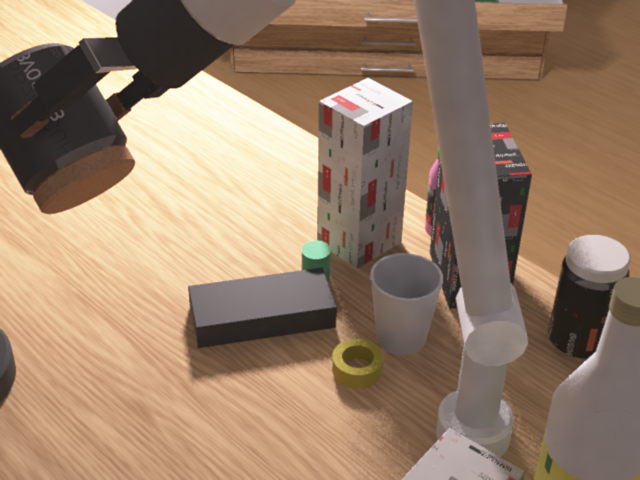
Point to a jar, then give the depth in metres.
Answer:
[65,143], 0.699 metres

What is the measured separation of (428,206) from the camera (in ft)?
3.883

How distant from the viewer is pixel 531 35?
2.806 m

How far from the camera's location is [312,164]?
131.5 centimetres

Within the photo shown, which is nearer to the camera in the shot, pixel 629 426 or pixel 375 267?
pixel 629 426

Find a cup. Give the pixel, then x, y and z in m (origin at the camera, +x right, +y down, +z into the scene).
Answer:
[404, 315], at (0.083, 0.074, 1.000)

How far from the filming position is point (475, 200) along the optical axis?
76.3 cm

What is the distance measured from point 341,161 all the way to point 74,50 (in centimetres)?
47.9

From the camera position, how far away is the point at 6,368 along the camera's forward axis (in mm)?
981

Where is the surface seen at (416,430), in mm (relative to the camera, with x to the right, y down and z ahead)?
(91, 180, 967)

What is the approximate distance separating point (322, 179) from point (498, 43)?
6.004 ft

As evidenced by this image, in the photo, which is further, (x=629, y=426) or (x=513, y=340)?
(x=513, y=340)

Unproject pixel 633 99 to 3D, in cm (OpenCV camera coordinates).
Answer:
(86.8, -38.9, 282.9)

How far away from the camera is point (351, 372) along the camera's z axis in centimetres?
99.9

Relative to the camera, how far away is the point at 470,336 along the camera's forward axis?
83.9cm

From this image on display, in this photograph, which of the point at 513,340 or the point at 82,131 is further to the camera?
the point at 513,340

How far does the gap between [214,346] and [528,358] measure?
32.2 centimetres

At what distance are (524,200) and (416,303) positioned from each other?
15.4cm

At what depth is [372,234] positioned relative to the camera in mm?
1139
